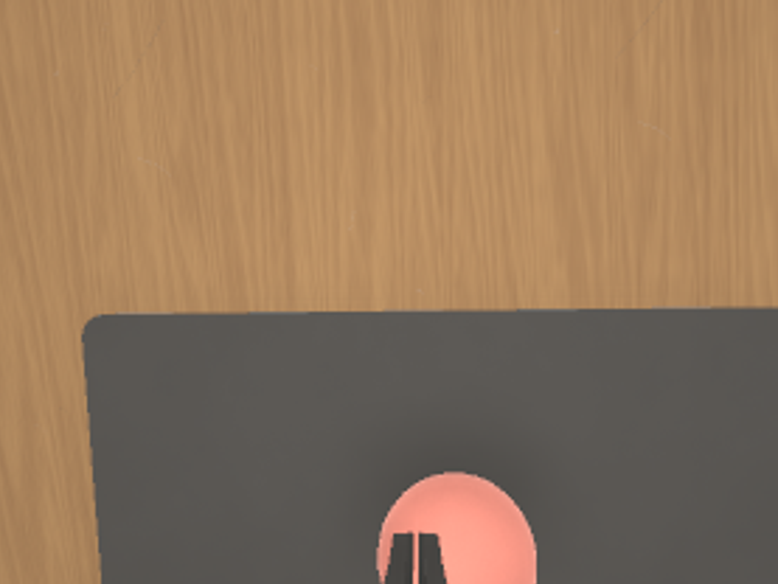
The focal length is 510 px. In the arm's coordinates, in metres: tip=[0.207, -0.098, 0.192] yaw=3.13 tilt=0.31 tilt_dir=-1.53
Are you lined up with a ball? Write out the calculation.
Ball: pixel (470, 551)
Going straight down, the gripper lands at: (421, 375)
Offset right in the image ≈ 0.019 m
Offset up in the image ≈ -0.051 m
Image right, in the arm's axes = (cos(yaw), sin(yaw)) = (cos(3.13), sin(3.13)) = (-1.000, 0.012)
Image up, in the arm's axes = (-sin(yaw), cos(yaw)) = (-0.012, -1.000)
Move = offset right × image right + offset up × image up = 0.019 × (-1.000, 0.012) + (-0.051) × (-0.012, -1.000) = (-0.018, 0.051) m
Target = tip + move = (0.207, -0.098) + (-0.018, 0.051) = (0.189, -0.047) m
Distance to move = √((-0.018)² + 0.051²) = 0.054 m
Lined up (within 0.02 m)? 0.054 ≥ 0.02, so no
